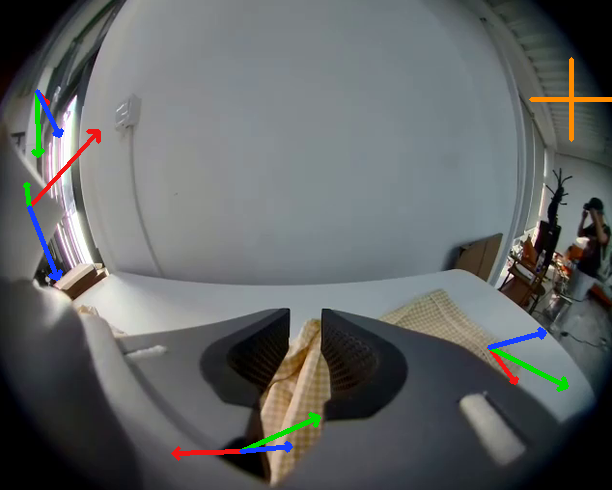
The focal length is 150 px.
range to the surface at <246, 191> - 290 mm
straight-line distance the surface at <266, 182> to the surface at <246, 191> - 48 mm
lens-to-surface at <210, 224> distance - 310 mm
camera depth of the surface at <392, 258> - 384 mm
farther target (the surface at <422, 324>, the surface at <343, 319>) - The surface at <422, 324>
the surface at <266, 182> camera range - 287 mm
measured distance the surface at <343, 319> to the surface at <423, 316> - 172 mm
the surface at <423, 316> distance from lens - 165 mm
